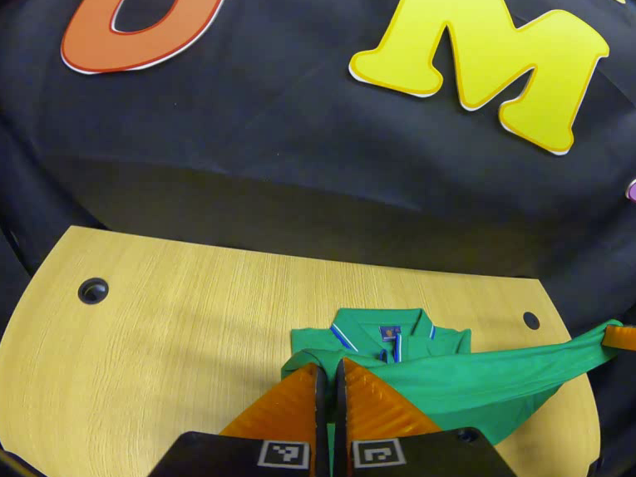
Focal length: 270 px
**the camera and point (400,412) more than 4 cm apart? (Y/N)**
Y

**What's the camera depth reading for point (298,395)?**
The depth is 9.8 cm.

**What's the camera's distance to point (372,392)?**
Maybe 10.0 cm.

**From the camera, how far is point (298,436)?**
The depth is 6.6 cm.

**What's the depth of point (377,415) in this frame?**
The depth is 8.0 cm.

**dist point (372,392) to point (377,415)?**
roughly 2.0 cm

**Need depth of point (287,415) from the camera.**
That's 8.1 cm.

